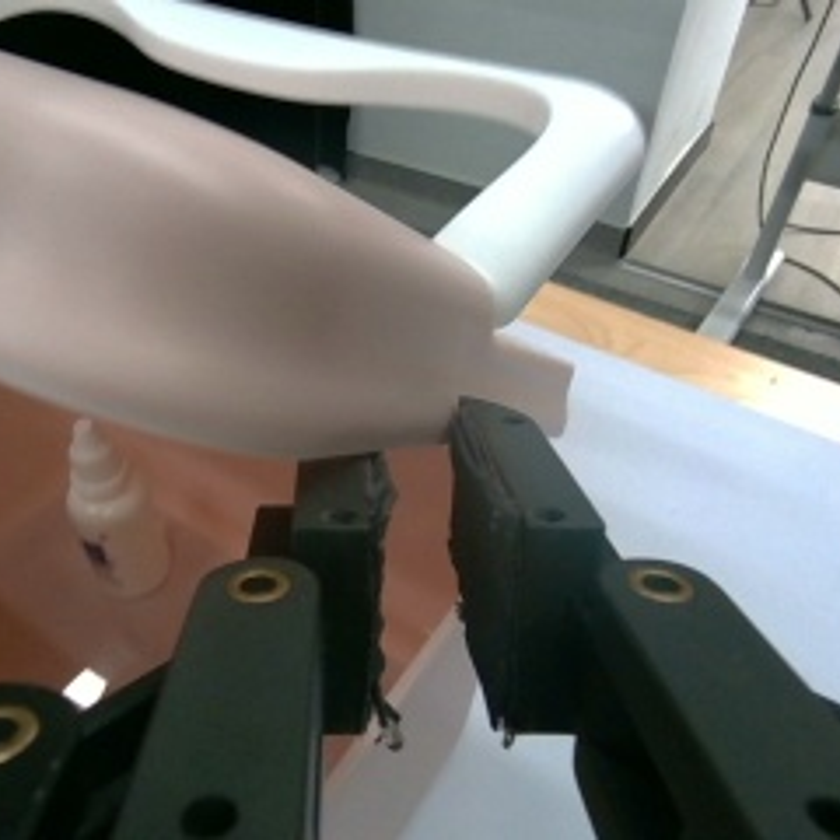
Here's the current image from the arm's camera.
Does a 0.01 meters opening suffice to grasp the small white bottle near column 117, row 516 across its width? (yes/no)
no
